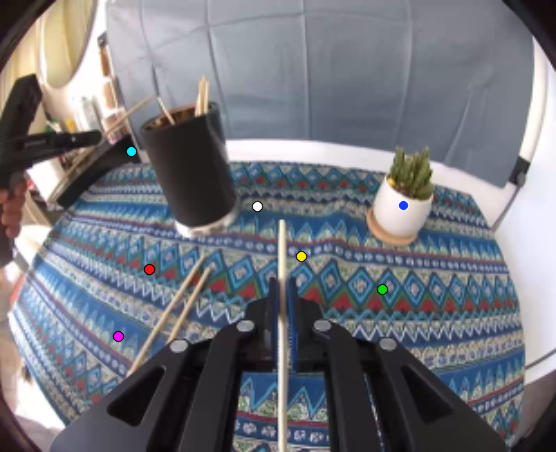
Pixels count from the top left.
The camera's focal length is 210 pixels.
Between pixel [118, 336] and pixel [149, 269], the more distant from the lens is pixel [149, 269].
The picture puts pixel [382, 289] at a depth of 22.0 cm.
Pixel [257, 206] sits 32.7 cm from the camera.
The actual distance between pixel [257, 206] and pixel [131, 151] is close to 59.3 cm.
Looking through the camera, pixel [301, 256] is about 26.1 cm away.
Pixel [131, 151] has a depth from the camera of 58.4 cm.
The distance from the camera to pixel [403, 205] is 21.8 cm.
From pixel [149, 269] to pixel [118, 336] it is 10.7 cm.
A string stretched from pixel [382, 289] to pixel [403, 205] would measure 10.0 cm.
